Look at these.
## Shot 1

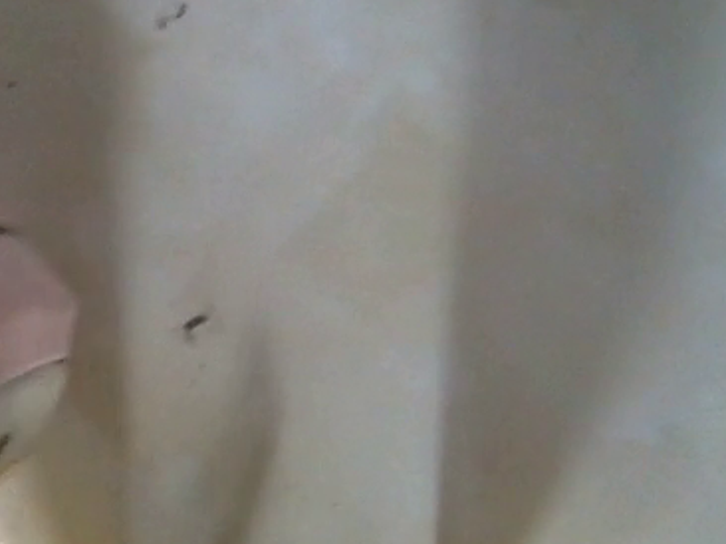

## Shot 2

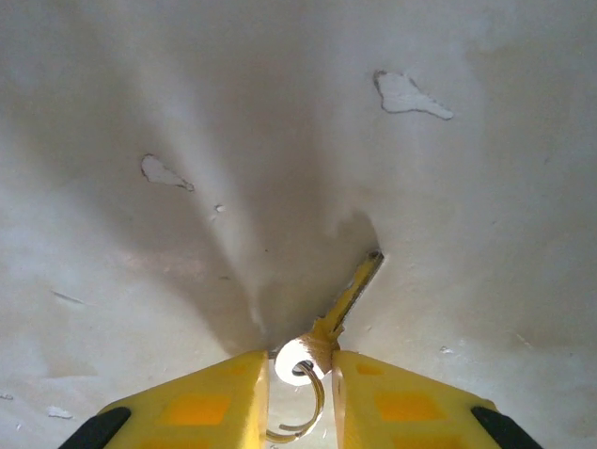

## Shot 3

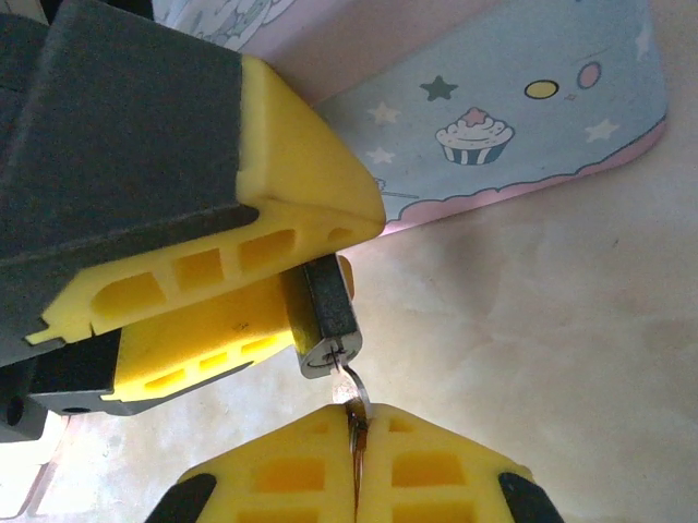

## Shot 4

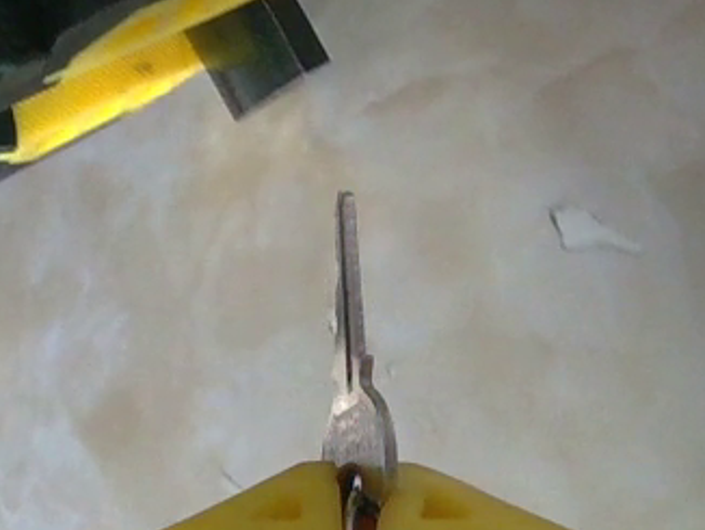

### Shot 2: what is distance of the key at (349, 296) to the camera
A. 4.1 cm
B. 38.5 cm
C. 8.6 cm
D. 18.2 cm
C. 8.6 cm

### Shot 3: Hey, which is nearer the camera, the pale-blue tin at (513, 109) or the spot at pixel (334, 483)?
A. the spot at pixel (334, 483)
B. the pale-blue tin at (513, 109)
A. the spot at pixel (334, 483)

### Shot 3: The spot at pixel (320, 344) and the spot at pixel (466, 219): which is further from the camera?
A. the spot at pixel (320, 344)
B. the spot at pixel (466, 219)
B. the spot at pixel (466, 219)

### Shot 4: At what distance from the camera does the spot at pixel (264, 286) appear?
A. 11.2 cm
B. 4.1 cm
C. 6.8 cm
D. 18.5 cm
D. 18.5 cm

